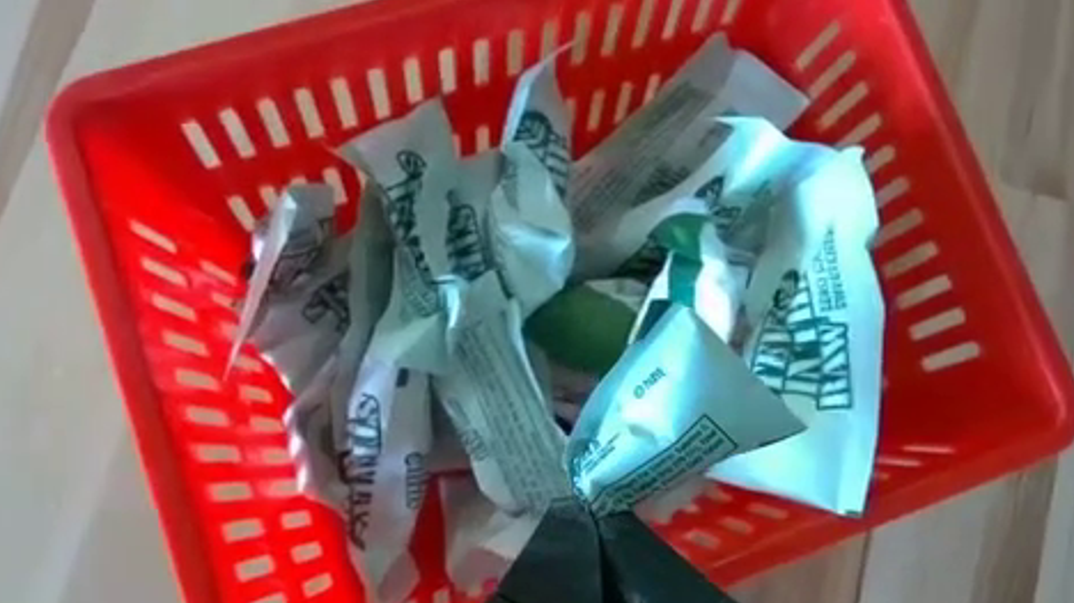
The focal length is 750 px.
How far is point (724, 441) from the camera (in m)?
0.107
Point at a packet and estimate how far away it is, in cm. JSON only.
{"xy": [813, 296], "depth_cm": 12.8}
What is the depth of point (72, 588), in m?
0.162
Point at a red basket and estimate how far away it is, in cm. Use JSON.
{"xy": [187, 131], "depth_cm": 13.3}
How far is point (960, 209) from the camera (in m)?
0.135
